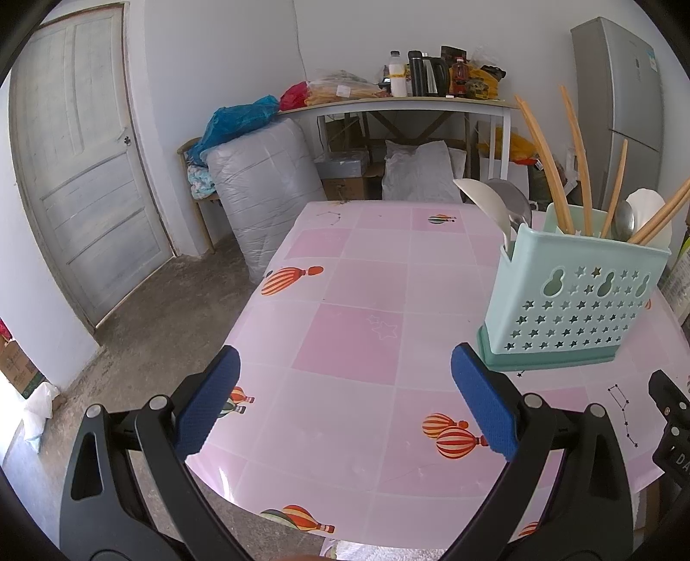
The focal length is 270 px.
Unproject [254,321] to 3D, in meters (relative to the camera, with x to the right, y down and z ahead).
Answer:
(-0.111, 0.055, 0.300)

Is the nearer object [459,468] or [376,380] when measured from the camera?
[459,468]

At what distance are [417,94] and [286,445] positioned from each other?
118.1cm

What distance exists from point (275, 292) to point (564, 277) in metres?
0.322

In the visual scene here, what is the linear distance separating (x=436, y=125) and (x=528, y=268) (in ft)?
6.152

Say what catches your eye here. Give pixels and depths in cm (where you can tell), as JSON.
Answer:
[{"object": "door", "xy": [78, 173]}, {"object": "cluttered side table", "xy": [410, 104], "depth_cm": 87.3}]

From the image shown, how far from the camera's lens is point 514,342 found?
0.619ft

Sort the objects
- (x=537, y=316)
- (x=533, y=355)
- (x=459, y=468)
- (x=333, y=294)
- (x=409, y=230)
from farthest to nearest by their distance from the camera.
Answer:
(x=409, y=230)
(x=333, y=294)
(x=533, y=355)
(x=537, y=316)
(x=459, y=468)

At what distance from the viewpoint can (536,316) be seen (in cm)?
16.9

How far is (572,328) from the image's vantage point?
16.6cm

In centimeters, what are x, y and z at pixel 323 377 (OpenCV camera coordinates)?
(-2.2, 9.4, 22.9)

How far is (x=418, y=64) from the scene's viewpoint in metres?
0.807

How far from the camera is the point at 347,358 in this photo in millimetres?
245

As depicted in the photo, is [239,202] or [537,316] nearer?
[537,316]

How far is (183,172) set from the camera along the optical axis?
122.4cm

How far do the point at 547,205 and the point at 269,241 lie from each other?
1941 mm

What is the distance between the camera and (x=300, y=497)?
0.138 m

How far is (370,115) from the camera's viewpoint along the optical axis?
6.086ft
